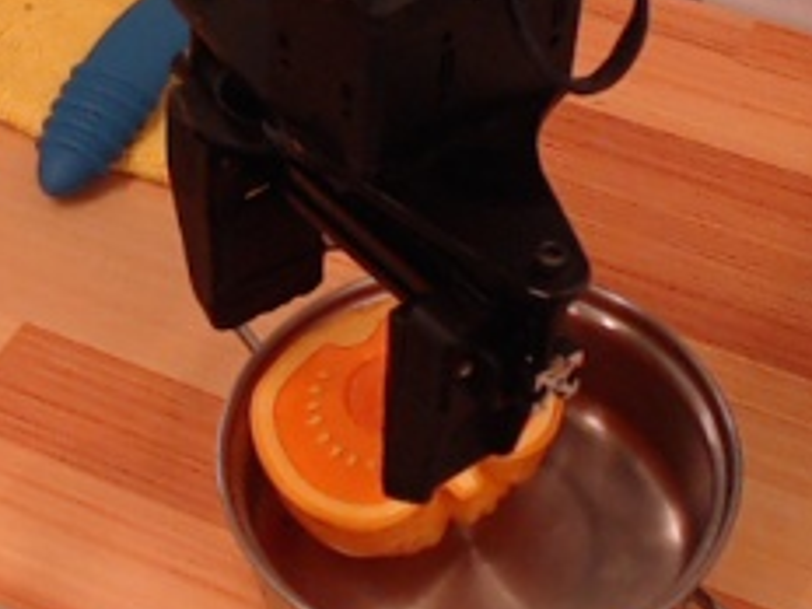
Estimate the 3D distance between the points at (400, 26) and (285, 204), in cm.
8.1
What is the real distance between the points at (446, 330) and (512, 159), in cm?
3.1
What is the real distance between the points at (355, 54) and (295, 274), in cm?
9.5
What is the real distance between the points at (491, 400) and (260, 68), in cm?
7.2
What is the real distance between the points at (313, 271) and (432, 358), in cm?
8.0
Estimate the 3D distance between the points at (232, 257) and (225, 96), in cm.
3.5
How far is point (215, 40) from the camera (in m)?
0.369
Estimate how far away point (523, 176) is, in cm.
34.4
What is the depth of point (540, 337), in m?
0.338
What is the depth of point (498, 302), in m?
0.340
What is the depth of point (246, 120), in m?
0.380
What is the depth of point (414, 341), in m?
0.344
